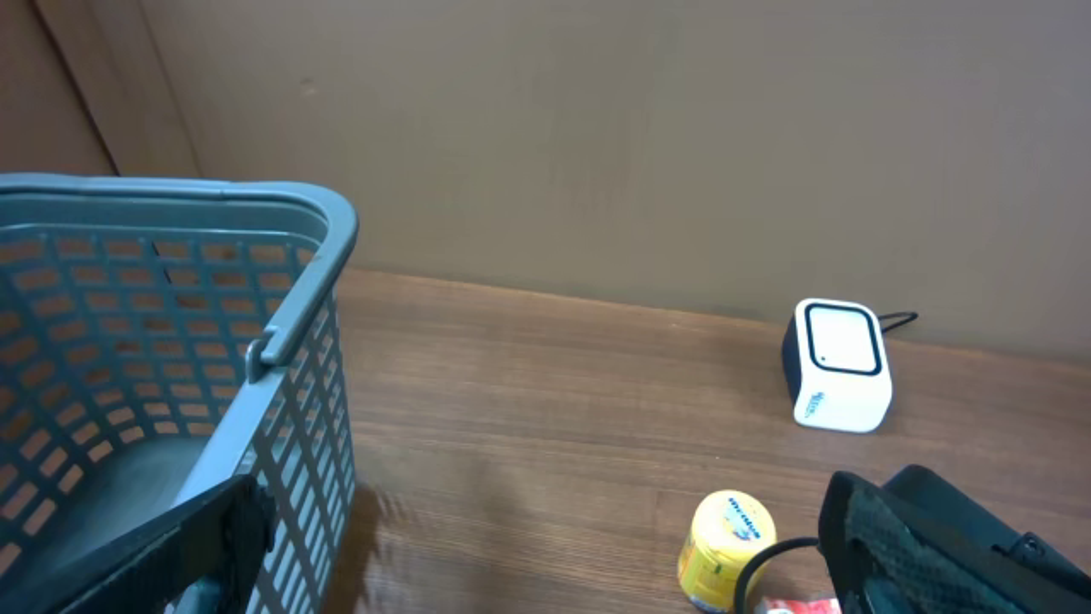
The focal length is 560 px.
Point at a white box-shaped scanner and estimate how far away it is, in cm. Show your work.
Location: (831, 348)
Opposite edges: (837, 301), (837, 428)
Span in the image = 428 − 301 = 127 px
Physical span ≈ 13.8 cm
Depth = focal length × physical span ÷ span in the image = 560 × 13.8 ÷ 127 = 60.9 cm
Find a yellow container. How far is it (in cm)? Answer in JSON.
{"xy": [733, 531], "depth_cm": 38.5}
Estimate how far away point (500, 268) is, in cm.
75.9
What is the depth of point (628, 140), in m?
0.62
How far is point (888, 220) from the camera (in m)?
0.62
